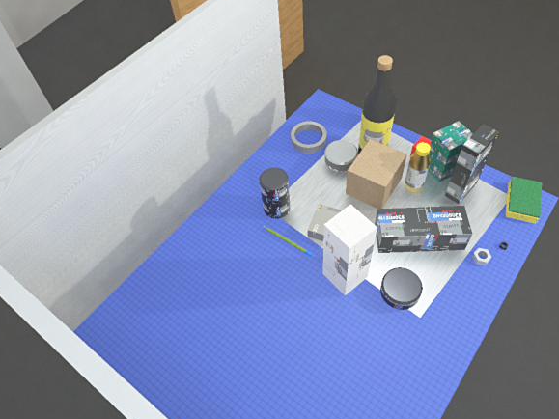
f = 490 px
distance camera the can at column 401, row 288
around 40.3 inches
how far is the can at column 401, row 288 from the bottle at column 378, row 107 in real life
around 16.0 inches
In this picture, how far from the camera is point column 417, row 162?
around 44.1 inches
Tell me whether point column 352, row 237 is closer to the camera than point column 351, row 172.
yes
